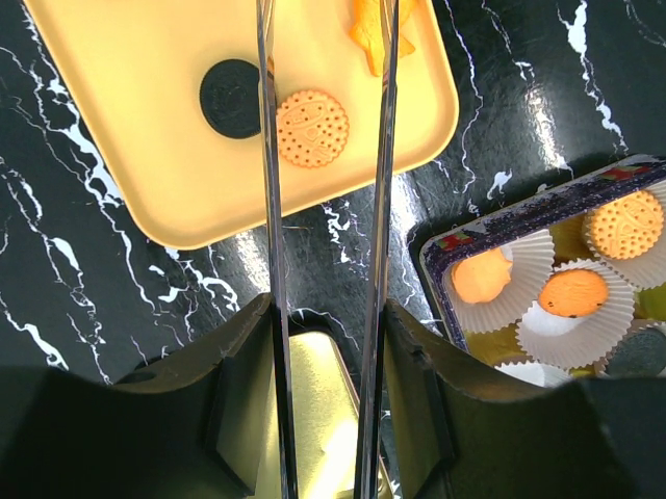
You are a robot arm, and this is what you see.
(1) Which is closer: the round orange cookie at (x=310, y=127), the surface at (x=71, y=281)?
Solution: round orange cookie at (x=310, y=127)
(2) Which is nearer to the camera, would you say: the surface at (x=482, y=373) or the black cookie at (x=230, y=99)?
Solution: surface at (x=482, y=373)
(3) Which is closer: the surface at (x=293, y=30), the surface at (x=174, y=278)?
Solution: surface at (x=293, y=30)
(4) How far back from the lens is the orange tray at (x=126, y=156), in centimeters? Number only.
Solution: 26.2
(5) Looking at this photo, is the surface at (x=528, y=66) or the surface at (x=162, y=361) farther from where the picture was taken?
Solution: surface at (x=528, y=66)
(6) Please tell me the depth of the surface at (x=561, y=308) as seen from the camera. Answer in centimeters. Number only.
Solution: 27.9
